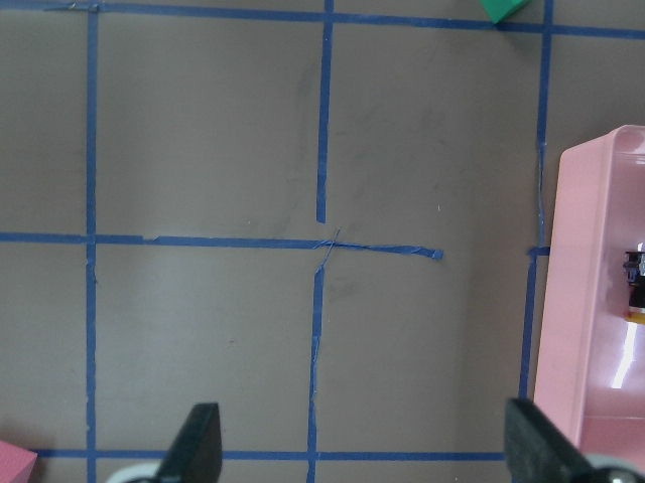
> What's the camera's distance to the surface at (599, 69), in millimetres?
Close to 499mm.
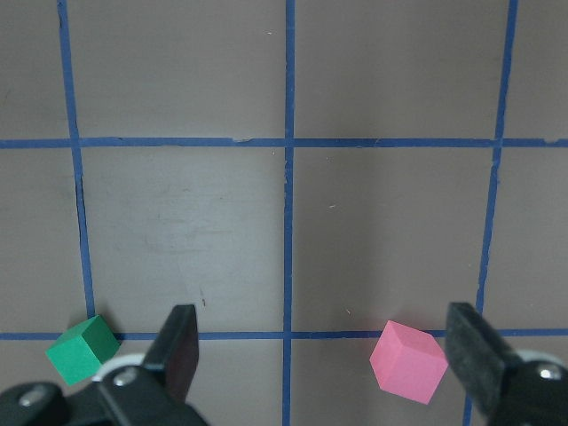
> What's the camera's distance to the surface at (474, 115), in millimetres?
Close to 468mm.
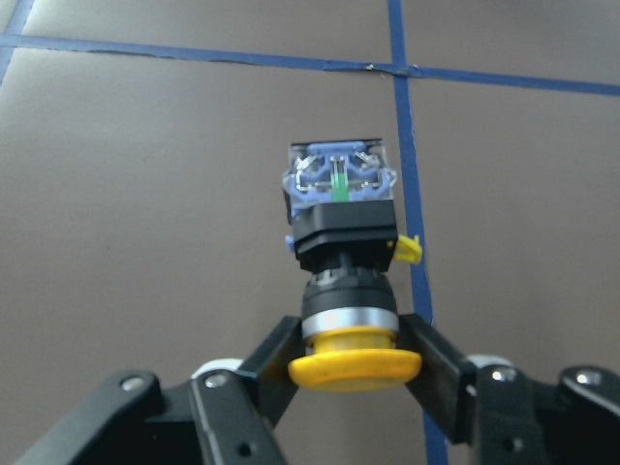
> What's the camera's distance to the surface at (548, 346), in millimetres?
Close to 210mm.
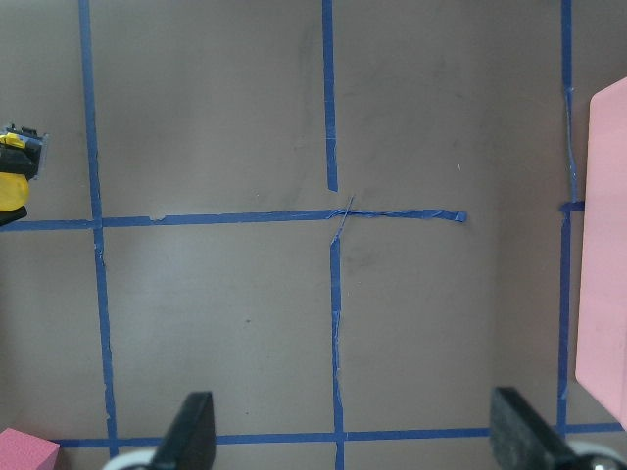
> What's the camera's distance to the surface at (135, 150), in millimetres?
Close to 460mm.
